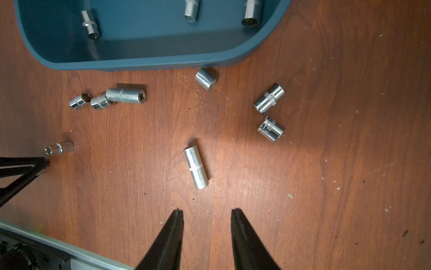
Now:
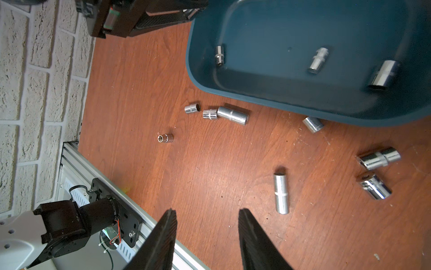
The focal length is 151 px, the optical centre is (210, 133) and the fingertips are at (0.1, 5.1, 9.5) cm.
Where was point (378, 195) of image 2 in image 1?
[274, 135]
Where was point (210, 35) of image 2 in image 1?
[66, 0]
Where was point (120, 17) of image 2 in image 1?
out of view
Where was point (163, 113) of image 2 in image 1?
[52, 118]
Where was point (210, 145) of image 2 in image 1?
[116, 139]
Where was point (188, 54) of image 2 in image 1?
[24, 30]
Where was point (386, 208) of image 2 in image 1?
[287, 147]
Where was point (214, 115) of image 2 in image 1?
[104, 102]
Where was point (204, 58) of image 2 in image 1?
[74, 33]
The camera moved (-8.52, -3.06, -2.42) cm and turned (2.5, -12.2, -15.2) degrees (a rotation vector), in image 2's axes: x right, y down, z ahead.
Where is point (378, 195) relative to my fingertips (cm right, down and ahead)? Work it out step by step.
Same point in image 1: (274, 135)
Lens distortion: small
With the camera's turn undone = (274, 135) rotated by (-2.5, 12.2, 15.2) degrees = (312, 166)
Parallax in x = 312 − 378 = -66 px
Pixels from centre = 312 − 210 = 102 px
Depth = (focal length × move right − pixels from centre × move ahead) / parallax = (151 × (-8.52) − 102 × (-2.42)) / (-66) = (-1286.52 − (-246.84)) / (-66) = -1039.68 / (-66) = 15.8 cm
Right of the camera ≈ 17.6 cm
Down from the camera ≈ 6.0 cm
From the fingertips = (right, down, depth) − fingertips = (17.6, 6.0, 15.8) − (0.1, 5.1, 9.5) = (17.5, 0.9, 6.3) cm
Would the fingertips close on that exact spot? no
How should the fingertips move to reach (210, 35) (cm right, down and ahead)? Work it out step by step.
Same point in image 1: (66, 0)
Lens distortion: small
With the camera's turn undone = (66, 0) rotated by (-2.5, 12.2, 15.2) degrees = (151, 4)
Parallax in x = 151 − 210 = -59 px
Pixels from centre = 151 − 210 = -59 px
Depth = (focal length × move right − pixels from centre × move ahead) / parallax = (151 × (-8.52) − (-59) × (-2.42)) / (-59) = (-1286.52 − 142.78) / (-59) = -1429.3 / (-59) = 24.2 cm
Right of the camera ≈ 0.0 cm
Down from the camera ≈ -14.6 cm
From the fingertips = (right, down, depth) − fingertips = (0.0, -14.6, 24.2) − (0.1, 5.1, 9.5) = (-0.1, -19.7, 14.7) cm
Would the fingertips close on that exact spot? no
